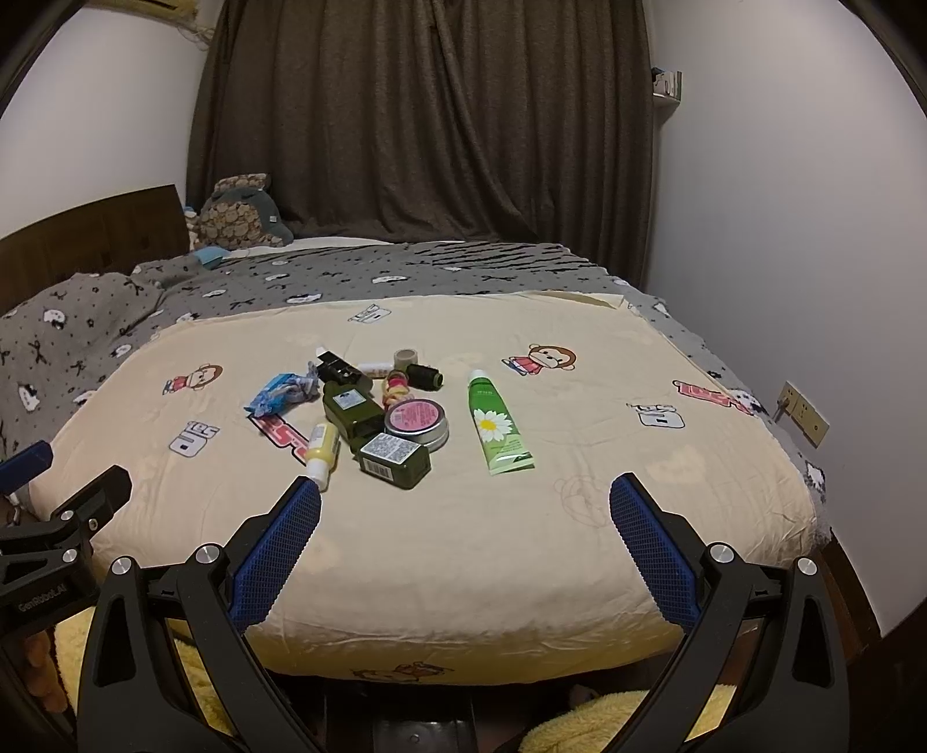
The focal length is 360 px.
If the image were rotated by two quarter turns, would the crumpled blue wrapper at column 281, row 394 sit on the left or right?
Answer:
Right
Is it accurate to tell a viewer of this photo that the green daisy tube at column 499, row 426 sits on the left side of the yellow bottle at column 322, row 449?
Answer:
No
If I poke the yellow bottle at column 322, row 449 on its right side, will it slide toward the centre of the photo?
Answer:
No
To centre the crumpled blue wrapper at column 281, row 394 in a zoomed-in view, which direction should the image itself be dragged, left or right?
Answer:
Right
